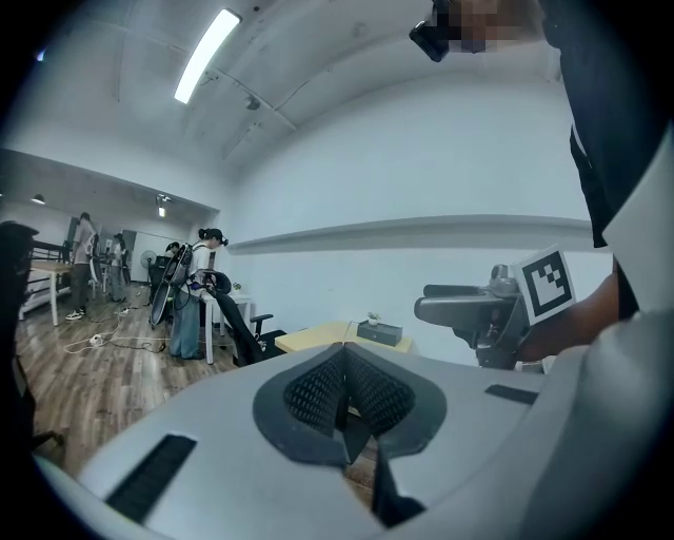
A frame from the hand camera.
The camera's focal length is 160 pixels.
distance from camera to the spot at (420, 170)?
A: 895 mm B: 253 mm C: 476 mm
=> A
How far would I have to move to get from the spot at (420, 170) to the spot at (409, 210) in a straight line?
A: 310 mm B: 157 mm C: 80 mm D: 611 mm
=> A
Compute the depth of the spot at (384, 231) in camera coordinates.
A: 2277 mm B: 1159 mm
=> B
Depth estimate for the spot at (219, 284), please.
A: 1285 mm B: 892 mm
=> B
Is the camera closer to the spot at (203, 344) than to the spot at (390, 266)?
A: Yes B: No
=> B
